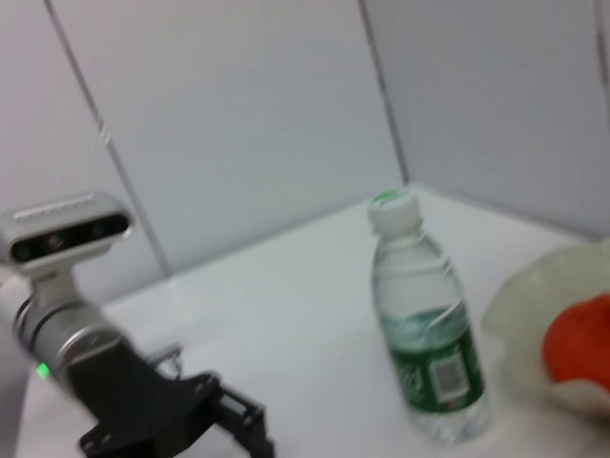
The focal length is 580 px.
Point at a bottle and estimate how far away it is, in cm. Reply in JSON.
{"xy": [425, 343], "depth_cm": 36.4}
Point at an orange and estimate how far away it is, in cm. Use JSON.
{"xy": [578, 349], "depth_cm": 36.9}
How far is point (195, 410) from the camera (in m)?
0.341
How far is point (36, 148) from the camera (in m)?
0.752
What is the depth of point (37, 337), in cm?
37.4
